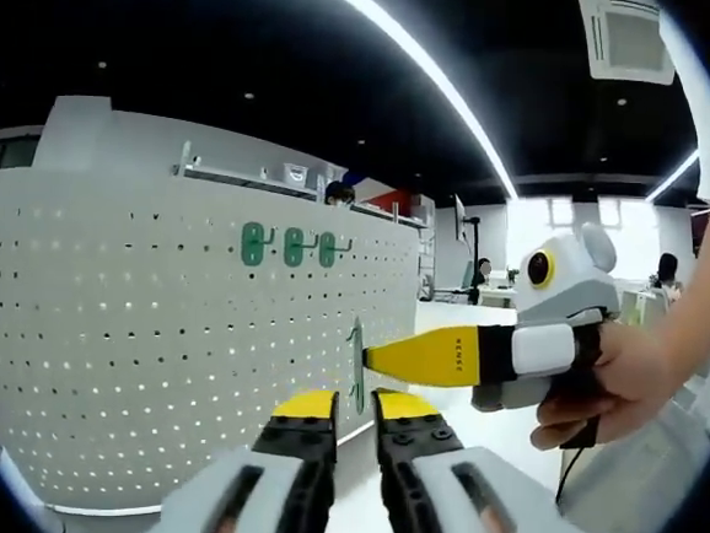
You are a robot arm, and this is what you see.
Q: From this vantage point, how far off is the spot at pixel (544, 133) in metres? No need to be exact. Number only.
A: 2.4
Q: Need depth of the spot at pixel (371, 195) from the camera. Report lengths in metres. No need to be exact. Number only.
A: 4.4
Q: Estimate how far from the lens the spot at pixel (203, 402) is. Report lengths in metres. No need to be exact. Number only.
A: 0.2
Q: What depth would a depth sensor at the camera report for the spot at pixel (231, 175) in metres? No need to be exact. Number only.
A: 2.0
Q: depth of the spot at pixel (429, 82)
Report lengths in metres. No need to be exact. Number only.
A: 2.0
Q: How far would I have to move to get from the spot at pixel (203, 402) to the spot at pixel (530, 373) in a straight line in metres? No need to be exact. Number only.
A: 0.3
Q: Find out if the spot at pixel (550, 354) is farther than 0.04 m from the camera
A: yes
Q: how far is it the spot at pixel (231, 175) to the spot at pixel (429, 82)
Report lengths in metres. No need to be exact. Number only.
A: 2.1
